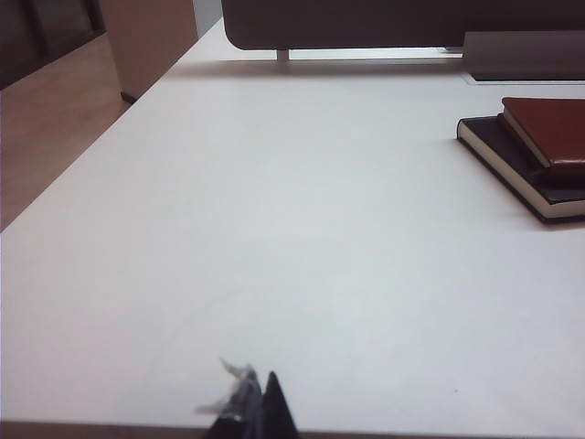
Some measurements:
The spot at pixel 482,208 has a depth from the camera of 37 cm.
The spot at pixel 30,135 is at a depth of 214 cm.
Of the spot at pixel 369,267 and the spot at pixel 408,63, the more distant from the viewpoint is the spot at pixel 408,63.
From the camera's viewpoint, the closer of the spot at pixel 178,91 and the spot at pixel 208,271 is the spot at pixel 208,271.
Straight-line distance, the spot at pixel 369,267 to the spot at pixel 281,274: 7 cm.
